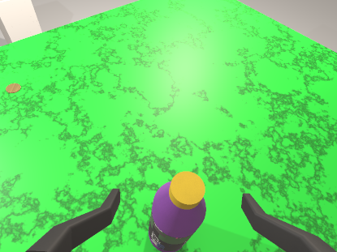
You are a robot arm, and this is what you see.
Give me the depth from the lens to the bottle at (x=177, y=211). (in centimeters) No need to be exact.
21 cm
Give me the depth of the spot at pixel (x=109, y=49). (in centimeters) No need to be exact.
55 cm
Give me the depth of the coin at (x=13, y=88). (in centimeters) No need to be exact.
45 cm
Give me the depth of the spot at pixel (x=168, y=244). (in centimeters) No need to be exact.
27 cm
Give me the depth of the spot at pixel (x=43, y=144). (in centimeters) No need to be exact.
39 cm
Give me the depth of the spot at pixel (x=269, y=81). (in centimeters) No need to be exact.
55 cm
